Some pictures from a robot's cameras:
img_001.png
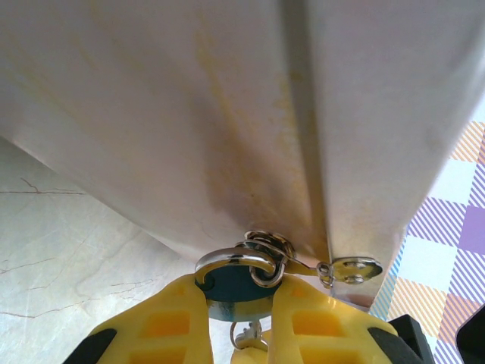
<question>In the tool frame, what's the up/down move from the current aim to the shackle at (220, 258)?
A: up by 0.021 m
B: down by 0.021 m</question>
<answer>A</answer>
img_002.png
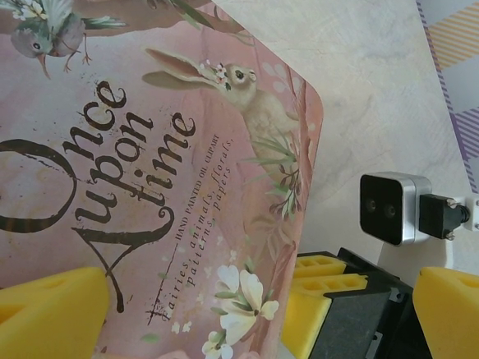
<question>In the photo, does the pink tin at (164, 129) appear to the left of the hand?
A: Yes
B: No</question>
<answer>A</answer>
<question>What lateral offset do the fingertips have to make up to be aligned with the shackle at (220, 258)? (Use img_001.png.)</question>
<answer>left by 0.005 m</answer>
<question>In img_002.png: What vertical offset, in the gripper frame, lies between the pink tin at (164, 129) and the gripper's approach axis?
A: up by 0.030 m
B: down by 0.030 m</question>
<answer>A</answer>
